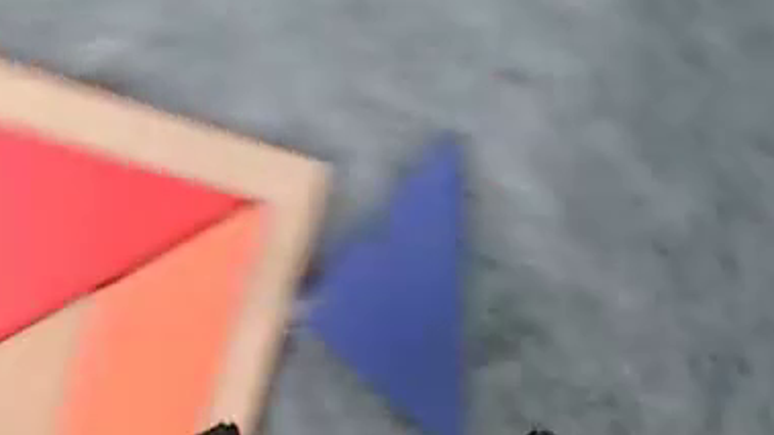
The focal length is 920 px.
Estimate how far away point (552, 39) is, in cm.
19.4
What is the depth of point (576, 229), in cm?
20.2
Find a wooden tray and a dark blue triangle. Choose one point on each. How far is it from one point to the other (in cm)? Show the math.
Wooden tray: at (288, 195), depth: about 18.6 cm
Dark blue triangle: at (405, 299), depth: about 19.4 cm
Offset in the image plane: about 3.2 cm
Depth offset = 19.4 - 18.6 = 0.8 cm
Total distance = sqrt(offset in the image plane^2 + depth offset^2) = sqrt(3.2^2 + 0.8^2) = 3.3 cm
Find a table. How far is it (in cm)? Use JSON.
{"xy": [701, 64], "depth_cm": 20.0}
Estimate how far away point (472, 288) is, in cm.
20.0
